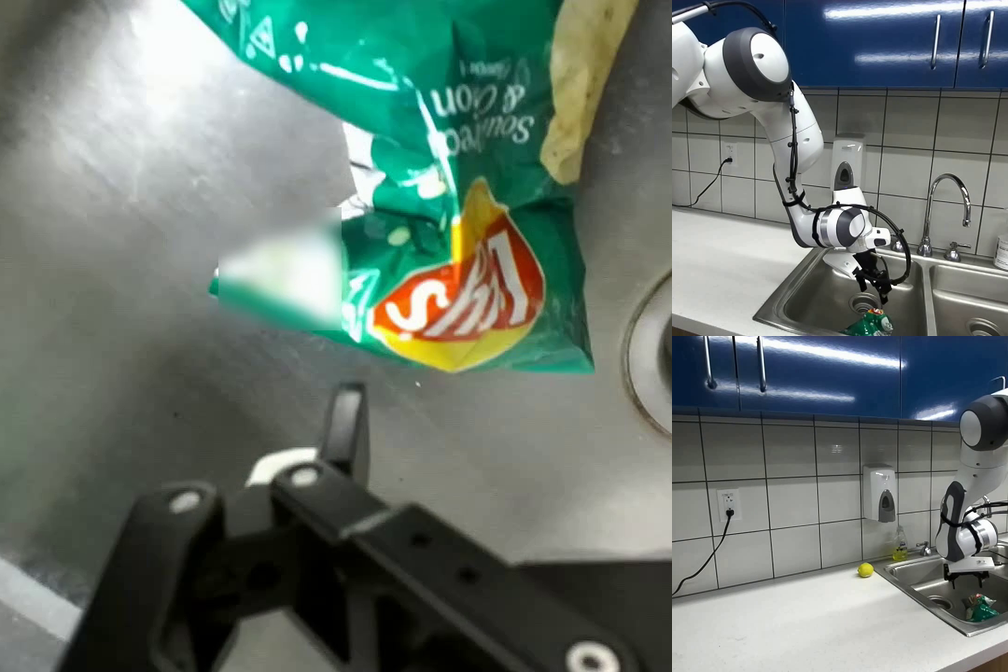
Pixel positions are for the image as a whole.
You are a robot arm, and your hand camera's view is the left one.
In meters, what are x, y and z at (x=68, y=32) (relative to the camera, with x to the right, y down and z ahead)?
(-0.079, -0.090, 0.216)

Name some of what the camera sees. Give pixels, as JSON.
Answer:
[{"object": "crinkly green foil snack packet", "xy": [461, 159]}]

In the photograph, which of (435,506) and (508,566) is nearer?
(508,566)

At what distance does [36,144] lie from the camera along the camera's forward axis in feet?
0.76

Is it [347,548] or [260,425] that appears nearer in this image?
[347,548]

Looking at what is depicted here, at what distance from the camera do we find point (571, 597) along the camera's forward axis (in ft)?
0.28

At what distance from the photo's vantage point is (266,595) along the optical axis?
0.387 feet

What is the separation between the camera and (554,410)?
275 mm

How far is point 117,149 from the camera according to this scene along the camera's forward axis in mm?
237

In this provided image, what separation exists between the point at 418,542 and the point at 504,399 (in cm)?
19.6

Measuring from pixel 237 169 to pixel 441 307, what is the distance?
10.3cm

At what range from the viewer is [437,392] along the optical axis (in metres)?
0.28

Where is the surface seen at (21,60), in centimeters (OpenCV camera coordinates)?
(-9.2, -8.2, 21.8)

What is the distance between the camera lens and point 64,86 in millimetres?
224

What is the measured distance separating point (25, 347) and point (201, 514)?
14.8 centimetres

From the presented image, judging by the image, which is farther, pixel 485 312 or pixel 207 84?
pixel 207 84

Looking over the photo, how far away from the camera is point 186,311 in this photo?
264 millimetres

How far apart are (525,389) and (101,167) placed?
0.18 metres
